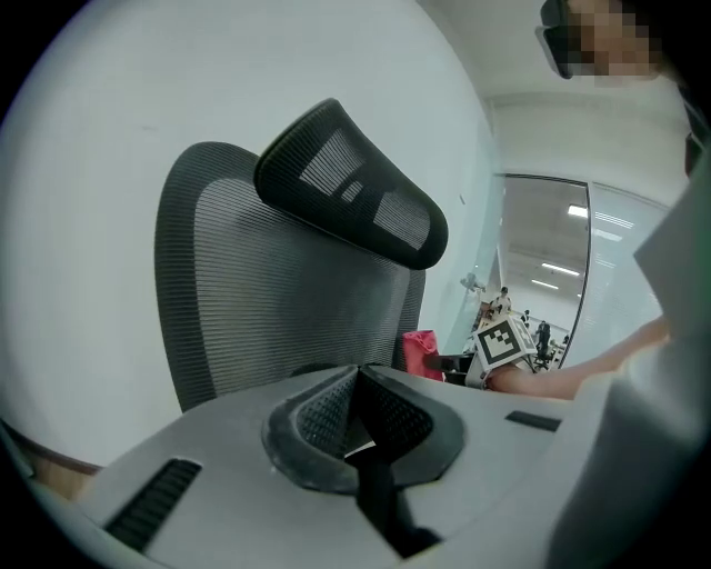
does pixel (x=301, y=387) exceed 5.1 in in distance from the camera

No.

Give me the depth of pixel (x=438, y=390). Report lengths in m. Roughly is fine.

0.07 m.

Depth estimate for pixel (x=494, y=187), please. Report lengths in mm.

1017 mm.

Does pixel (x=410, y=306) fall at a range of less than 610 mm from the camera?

Yes.

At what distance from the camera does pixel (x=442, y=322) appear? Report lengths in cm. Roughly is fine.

87 cm.

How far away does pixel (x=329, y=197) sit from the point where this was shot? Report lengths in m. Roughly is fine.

0.19 m.

